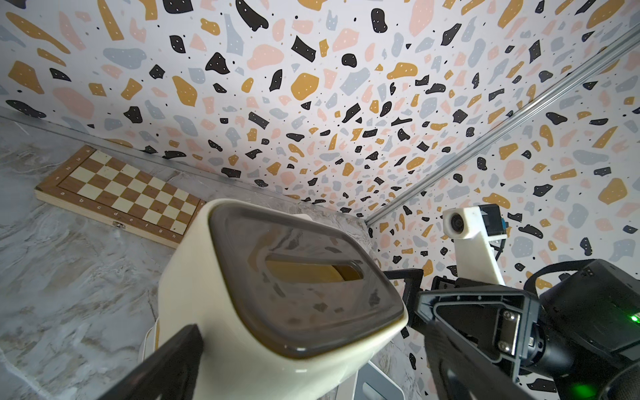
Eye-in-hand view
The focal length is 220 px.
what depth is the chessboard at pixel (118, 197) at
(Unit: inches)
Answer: around 17 in
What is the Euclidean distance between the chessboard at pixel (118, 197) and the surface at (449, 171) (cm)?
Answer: around 99 cm
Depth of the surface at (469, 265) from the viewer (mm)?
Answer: around 241 mm
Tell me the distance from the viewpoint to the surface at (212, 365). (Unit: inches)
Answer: around 4 in
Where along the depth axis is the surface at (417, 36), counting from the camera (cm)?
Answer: around 47 cm
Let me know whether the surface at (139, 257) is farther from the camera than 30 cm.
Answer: yes
